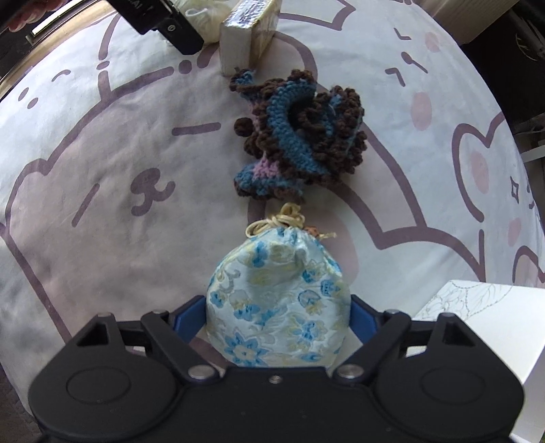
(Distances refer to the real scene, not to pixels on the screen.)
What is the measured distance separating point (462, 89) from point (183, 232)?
1.125 feet

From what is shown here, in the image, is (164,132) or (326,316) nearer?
(326,316)

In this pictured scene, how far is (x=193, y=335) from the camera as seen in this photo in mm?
108

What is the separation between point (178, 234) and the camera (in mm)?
154

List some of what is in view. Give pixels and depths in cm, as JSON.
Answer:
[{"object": "tissue pack", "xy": [248, 37], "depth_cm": 12.4}, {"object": "satin pouch", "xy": [278, 303], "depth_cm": 11.7}, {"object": "crocheted pouch", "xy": [300, 136], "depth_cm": 12.5}]

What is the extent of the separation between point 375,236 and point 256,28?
6.63 inches

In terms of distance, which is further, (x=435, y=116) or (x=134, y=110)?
(x=435, y=116)

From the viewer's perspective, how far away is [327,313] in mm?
116

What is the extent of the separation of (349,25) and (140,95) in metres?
0.22

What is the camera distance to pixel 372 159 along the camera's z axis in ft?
0.59

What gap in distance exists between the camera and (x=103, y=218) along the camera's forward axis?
146 millimetres

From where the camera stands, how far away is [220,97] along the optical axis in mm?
165

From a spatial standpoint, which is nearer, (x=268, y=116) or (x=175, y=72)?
(x=268, y=116)

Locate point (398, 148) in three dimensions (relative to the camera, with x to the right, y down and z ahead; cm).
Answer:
(10.0, -7.4, 18.6)

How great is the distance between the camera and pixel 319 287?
115mm

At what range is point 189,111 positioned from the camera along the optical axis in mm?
161

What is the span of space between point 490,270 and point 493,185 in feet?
0.32

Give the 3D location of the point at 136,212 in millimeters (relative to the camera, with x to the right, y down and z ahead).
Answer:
(-96, -16, 151)
